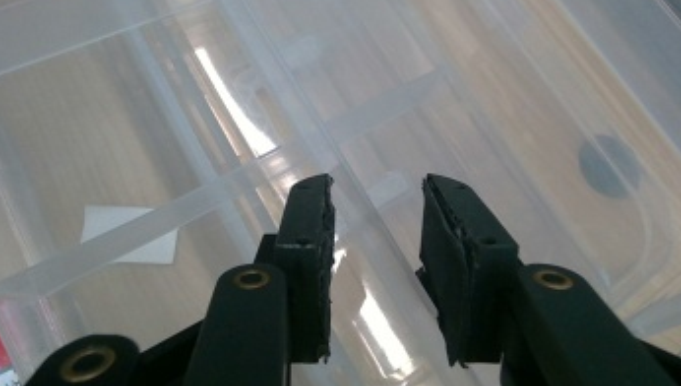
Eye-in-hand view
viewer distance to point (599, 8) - 35.9 cm.
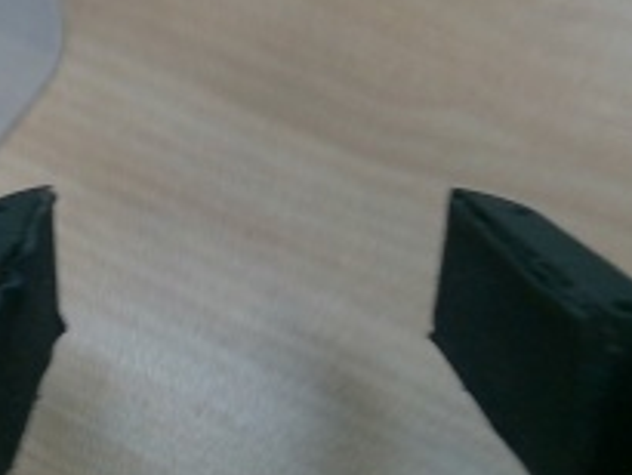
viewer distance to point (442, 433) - 13.6 cm.
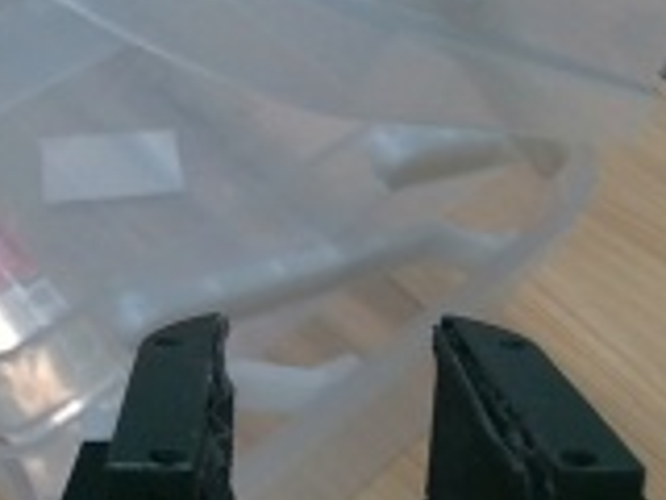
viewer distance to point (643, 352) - 32.9 cm.
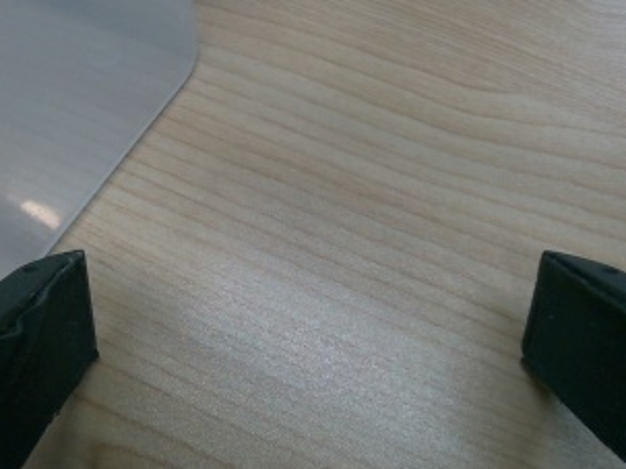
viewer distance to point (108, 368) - 9.4 cm.
